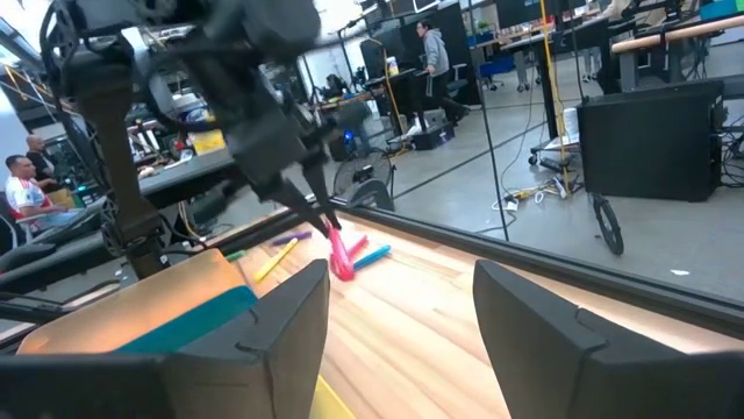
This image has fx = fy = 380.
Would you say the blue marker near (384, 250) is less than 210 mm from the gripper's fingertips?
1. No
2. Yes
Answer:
1
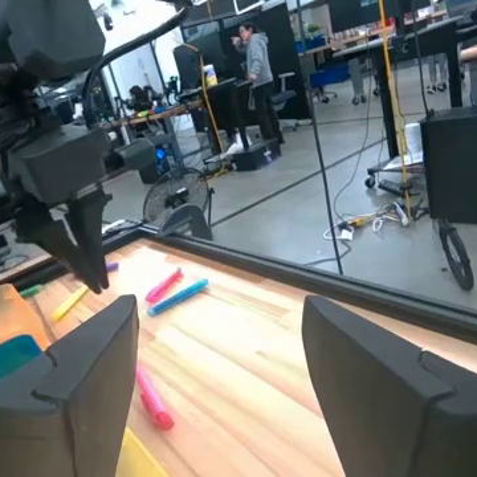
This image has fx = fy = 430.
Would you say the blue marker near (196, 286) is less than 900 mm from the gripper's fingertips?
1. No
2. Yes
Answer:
2
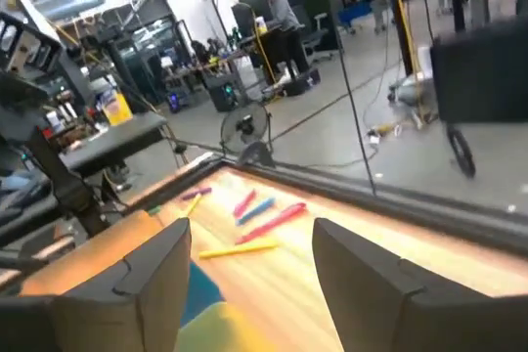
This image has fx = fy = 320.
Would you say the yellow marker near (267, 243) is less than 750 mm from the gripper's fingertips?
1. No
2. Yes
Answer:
2
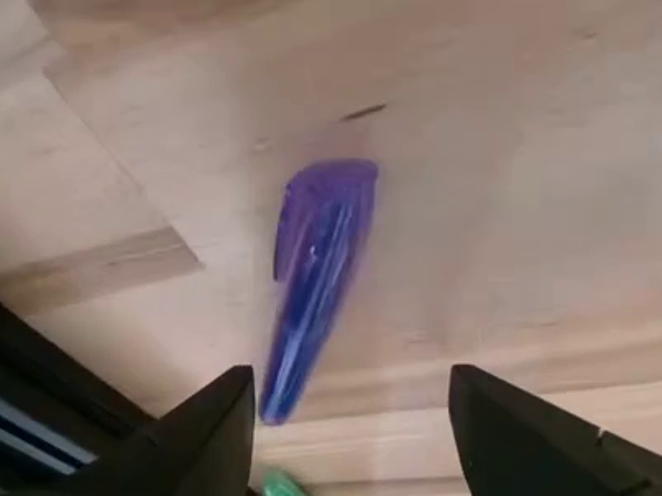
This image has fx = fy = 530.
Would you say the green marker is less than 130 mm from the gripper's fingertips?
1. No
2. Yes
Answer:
2
